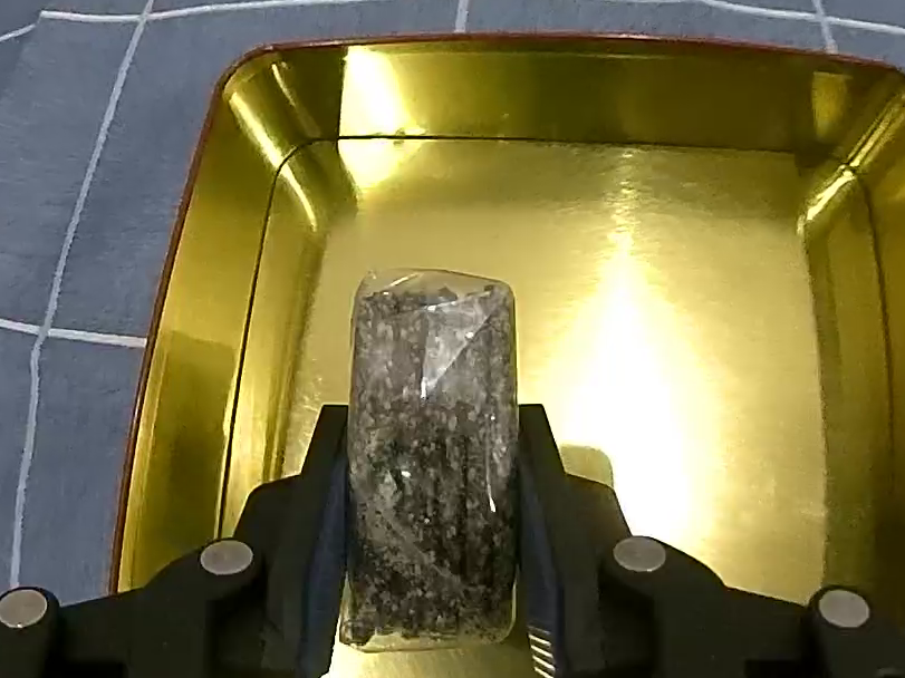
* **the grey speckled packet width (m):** 0.025
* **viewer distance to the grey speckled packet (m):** 0.106
